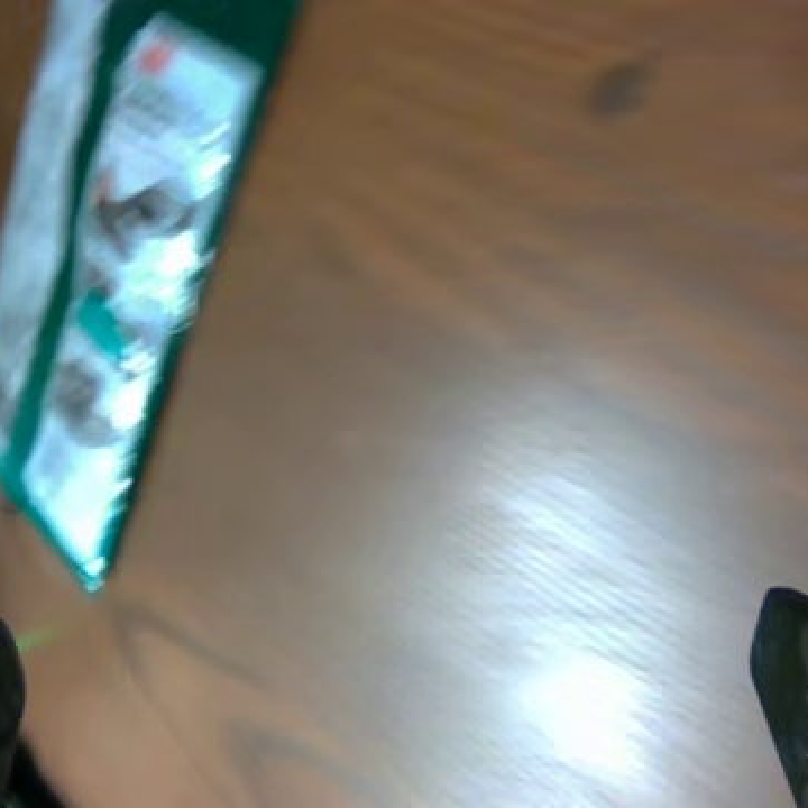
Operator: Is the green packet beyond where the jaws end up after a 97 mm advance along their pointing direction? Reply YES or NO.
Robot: YES
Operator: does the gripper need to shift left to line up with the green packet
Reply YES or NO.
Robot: YES
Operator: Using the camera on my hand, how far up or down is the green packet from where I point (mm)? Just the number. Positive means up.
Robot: +72
